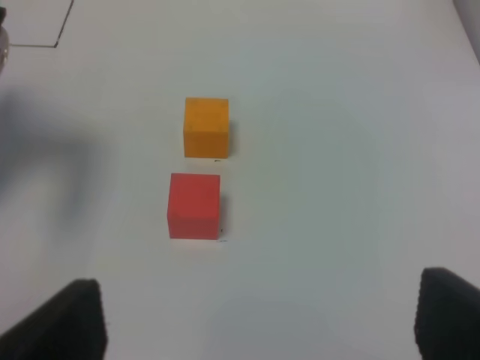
**Question:** How far is the orange cube near column 206, row 127 beyond where the jaws currently end, along the gripper axis?
**Answer:** 299mm

**Question:** hand lined up w/ the red cube near column 194, row 205 to within 50mm?
**Answer:** nope

**Question:** If the jaws kept going straight ahead, would they pass within 30mm of the orange cube near column 206, row 127?
**Answer:** nope

**Question:** How far forward until the jaws are level with the red cube near column 194, row 205?
**Answer:** 228mm

